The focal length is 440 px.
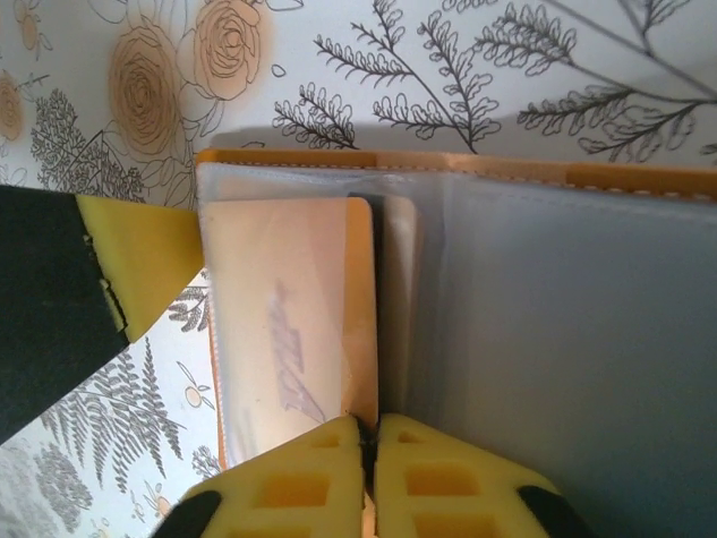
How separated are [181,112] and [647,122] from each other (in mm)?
119

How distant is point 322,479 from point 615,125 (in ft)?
0.24

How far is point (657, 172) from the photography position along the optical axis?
68mm

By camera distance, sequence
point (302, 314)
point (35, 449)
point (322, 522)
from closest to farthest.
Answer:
point (322, 522) → point (302, 314) → point (35, 449)

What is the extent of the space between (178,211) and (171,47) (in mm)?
52

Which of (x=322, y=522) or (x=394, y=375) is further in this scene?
(x=394, y=375)

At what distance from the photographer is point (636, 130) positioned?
7.1 cm

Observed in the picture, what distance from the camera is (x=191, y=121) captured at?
0.427ft

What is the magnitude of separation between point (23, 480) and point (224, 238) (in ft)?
0.97

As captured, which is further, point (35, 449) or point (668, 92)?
point (35, 449)

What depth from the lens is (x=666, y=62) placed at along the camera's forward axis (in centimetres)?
6.7

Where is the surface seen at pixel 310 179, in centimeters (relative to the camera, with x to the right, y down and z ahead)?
(-1.0, -1.9, 9.6)

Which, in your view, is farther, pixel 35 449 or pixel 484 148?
pixel 35 449

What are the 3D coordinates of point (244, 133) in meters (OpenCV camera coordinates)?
(-0.031, -0.037, 0.119)

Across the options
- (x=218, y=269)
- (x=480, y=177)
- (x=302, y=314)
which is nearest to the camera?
(x=480, y=177)

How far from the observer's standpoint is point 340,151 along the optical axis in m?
0.10

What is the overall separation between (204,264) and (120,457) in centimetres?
13.4

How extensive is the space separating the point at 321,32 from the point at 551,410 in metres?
0.09

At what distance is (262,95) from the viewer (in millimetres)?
113

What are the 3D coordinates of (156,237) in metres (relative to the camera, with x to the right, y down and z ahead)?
(-0.050, -0.008, 0.109)

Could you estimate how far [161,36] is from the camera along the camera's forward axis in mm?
131

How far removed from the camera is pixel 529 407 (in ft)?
0.23

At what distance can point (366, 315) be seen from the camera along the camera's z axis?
3.39 inches
